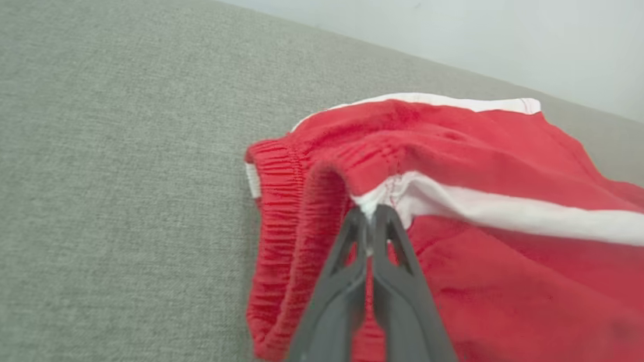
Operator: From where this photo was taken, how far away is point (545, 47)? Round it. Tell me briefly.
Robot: About 56 cm from the camera.
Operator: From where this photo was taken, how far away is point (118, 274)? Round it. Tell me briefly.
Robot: About 15 cm from the camera.
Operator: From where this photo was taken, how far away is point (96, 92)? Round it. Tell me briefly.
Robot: About 21 cm from the camera.
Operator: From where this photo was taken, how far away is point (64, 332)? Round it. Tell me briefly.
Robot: About 13 cm from the camera.
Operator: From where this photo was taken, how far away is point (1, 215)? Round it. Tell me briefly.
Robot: About 15 cm from the camera.
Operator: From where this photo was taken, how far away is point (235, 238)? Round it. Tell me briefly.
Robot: About 17 cm from the camera.
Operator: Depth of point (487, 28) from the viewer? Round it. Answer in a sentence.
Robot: Its depth is about 54 cm.
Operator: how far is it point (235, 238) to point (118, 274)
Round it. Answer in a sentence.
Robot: That's roughly 5 cm.
